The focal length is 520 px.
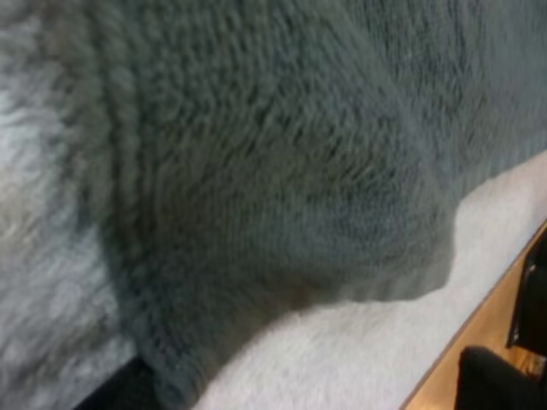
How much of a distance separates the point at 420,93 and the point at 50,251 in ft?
0.395

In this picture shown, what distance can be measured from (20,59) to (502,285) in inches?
14.09

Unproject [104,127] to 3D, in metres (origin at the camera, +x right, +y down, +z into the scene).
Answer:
(-0.029, -0.014, 0.084)

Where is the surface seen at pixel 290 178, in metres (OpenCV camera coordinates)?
(0.001, -0.009, 0.123)

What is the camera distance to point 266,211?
0.121 meters

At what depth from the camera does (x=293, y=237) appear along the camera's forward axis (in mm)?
132

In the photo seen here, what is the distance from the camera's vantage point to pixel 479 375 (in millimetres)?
87

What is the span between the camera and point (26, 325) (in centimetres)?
8.6

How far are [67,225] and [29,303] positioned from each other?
0.014 meters

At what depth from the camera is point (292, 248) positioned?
0.436ft

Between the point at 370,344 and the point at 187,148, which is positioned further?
the point at 370,344

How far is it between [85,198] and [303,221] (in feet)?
0.197

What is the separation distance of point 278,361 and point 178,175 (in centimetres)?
8.0

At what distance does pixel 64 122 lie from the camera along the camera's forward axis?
79 millimetres

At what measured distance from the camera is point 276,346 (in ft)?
0.499

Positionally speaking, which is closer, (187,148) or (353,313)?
(187,148)

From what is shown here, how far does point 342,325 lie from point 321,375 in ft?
0.062

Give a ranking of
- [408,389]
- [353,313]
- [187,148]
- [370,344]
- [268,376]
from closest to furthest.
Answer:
1. [187,148]
2. [268,376]
3. [353,313]
4. [370,344]
5. [408,389]

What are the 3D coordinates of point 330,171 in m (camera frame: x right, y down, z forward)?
(0.012, -0.011, 0.132)

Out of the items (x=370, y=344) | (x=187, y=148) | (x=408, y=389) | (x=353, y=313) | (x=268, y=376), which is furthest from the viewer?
(x=408, y=389)

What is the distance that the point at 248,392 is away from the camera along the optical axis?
5.81 inches

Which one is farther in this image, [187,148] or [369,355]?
[369,355]

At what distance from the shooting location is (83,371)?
0.327ft
